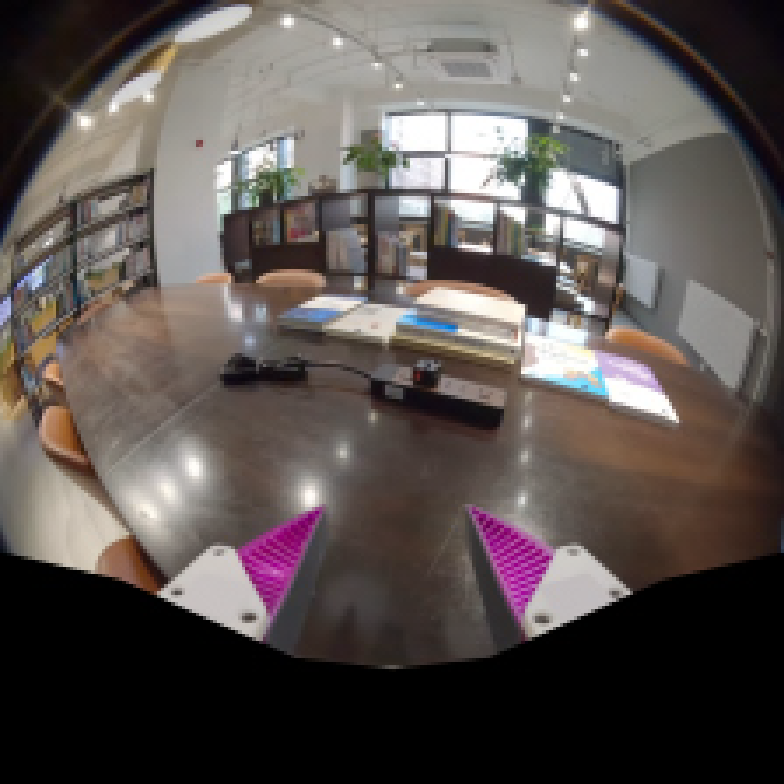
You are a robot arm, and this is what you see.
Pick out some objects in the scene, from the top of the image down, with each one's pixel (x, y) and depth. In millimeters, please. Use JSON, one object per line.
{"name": "green potted plant", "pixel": [372, 162], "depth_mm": 1727}
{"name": "green potted plant", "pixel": [530, 166], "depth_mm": 1259}
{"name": "green potted plant", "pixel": [267, 183], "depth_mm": 1920}
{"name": "orange chair", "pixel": [281, 278], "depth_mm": 1269}
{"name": "orange chair", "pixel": [421, 288], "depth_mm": 1050}
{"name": "book", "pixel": [320, 313], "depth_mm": 772}
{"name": "book", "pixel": [491, 316], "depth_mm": 596}
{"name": "book", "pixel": [369, 323], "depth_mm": 735}
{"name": "book", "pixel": [456, 334], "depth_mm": 612}
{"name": "book", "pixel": [407, 341], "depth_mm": 654}
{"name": "book", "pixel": [547, 362], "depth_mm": 600}
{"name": "book", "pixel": [631, 386], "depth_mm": 520}
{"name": "black power strip", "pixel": [477, 404], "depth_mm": 439}

